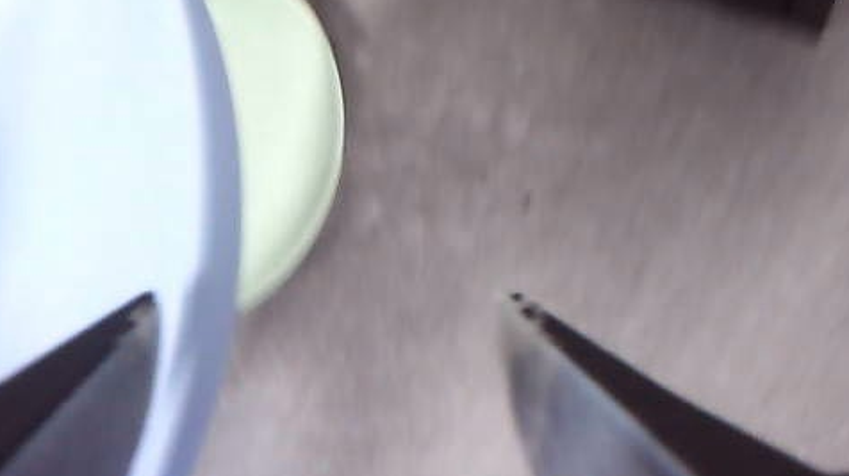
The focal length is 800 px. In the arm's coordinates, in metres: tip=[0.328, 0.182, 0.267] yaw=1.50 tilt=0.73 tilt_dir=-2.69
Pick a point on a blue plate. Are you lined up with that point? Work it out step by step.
Blue plate: at (9, 123)
Going straight down, the gripper lands at: (568, 345)
Gap right in the picture ≈ -0.140 m
Gap up in the picture ≈ 0.063 m
Picture right, in the arm's axes = (cos(yaw), sin(yaw)) = (cos(1.50), sin(1.50)) = (0.071, 0.997)
Picture up, in the arm's axes = (-sin(yaw), cos(yaw)) = (-0.997, 0.071)
Move = gap right × picture right + gap up × picture up = -0.140 × (0.071, 0.997) + 0.063 × (-0.997, 0.071) = (-0.073, -0.135) m
New position = tip + move = (0.328, 0.182) + (-0.073, -0.135) = (0.255, 0.047) m
Length of the move = √((-0.073)² + (-0.135)²) = 0.153 m
Lined up (within 0.02 m)? 0.153 ≥ 0.02, so no
